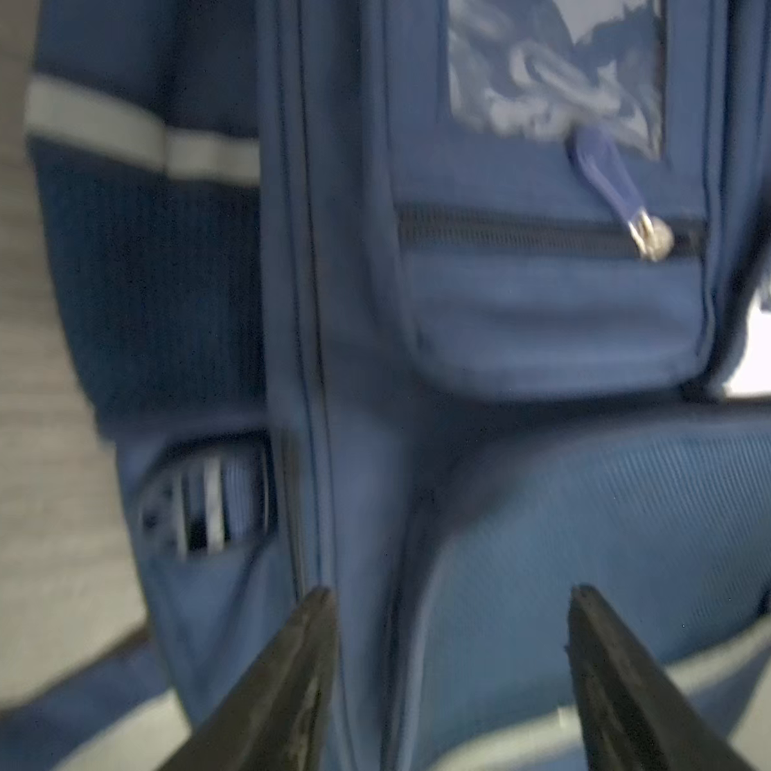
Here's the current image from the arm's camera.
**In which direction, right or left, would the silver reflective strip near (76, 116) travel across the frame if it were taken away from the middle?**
left

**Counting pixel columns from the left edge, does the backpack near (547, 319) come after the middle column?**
yes

